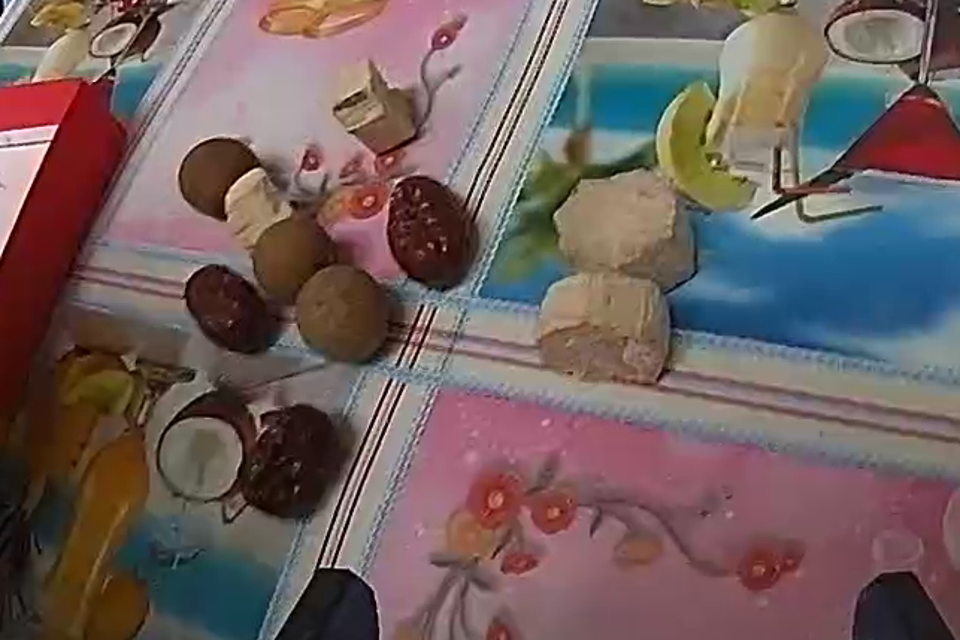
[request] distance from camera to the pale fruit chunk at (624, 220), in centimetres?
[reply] ~18.7 centimetres
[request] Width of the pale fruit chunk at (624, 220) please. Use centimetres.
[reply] ~2.7 centimetres
